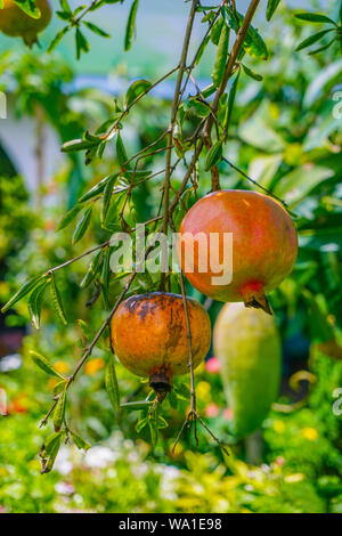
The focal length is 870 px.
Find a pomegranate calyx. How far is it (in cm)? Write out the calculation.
Location: (255, 297)
Opposite edges: (245, 285), (270, 314)
Span in pixels = sqrt((270 - 245)^2 + (314 - 285)^2) = 38 px
Real span: about 2.6 cm
Depth = focal length * real span / span in pixels = 870 * 2.6 / 38 = 59.5 cm
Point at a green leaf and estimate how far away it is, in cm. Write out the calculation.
Location: (230, 102)
Opposite edges: (226, 135), (238, 70)
Span in pixels = sqrt((238 - 226)^2 + (135 - 70)^2) = 66 px
Real span: about 5.4 cm
Depth = focal length * real span / span in pixels = 870 * 5.4 / 66 = 71.2 cm
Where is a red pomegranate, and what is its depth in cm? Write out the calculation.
Location: (247, 249)
Opposite edges: (181, 224), (292, 267)
Span in pixels = sqrt((292 - 181)^2 + (267 - 224)^2) = 119 px
Real span: about 8.1 cm
Depth = focal length * real span / span in pixels = 870 * 8.1 / 119 = 59.2 cm
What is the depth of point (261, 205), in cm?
60.0
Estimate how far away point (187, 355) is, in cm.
62.2
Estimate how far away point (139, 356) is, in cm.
61.2
